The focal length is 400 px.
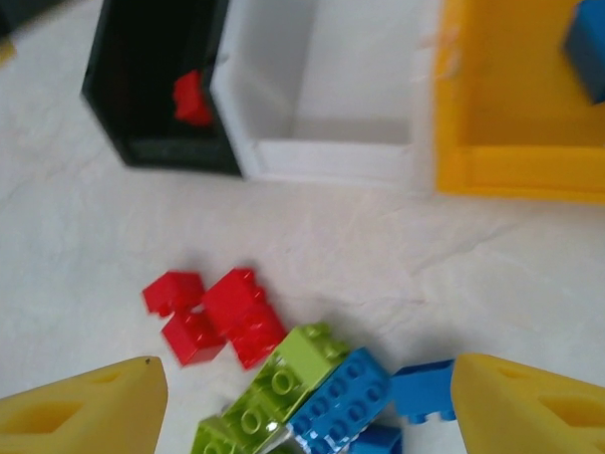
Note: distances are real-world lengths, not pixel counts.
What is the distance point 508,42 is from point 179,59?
25.8 cm

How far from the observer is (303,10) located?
0.28 m

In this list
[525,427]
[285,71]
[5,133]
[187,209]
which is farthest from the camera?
[5,133]

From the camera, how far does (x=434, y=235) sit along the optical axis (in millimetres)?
233

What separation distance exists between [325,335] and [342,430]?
5.2 centimetres

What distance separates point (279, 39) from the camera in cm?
25.8

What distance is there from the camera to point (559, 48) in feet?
0.71

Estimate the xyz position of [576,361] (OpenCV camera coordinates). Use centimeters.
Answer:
(13.6, 6.6, 19.4)

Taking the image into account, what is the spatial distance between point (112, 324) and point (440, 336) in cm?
27.0

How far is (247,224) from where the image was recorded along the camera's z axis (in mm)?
293

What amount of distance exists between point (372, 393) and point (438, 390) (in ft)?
0.13

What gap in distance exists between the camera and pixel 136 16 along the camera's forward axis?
302 mm

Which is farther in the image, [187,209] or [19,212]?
[19,212]

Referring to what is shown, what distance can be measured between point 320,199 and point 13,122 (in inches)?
16.55

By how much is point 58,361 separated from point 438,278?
34.8cm

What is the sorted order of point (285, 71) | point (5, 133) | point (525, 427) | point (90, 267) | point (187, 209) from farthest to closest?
point (5, 133)
point (90, 267)
point (187, 209)
point (285, 71)
point (525, 427)

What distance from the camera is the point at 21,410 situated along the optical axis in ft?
0.22

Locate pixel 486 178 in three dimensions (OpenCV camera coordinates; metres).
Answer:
(0.089, -0.024, 0.191)

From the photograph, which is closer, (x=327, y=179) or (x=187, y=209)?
(x=327, y=179)

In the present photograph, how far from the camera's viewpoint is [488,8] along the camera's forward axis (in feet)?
0.77

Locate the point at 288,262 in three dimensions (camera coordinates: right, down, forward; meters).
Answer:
(-0.010, 0.025, 0.273)

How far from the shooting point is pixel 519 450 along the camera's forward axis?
66 mm

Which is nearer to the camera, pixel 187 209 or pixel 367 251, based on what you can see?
pixel 367 251
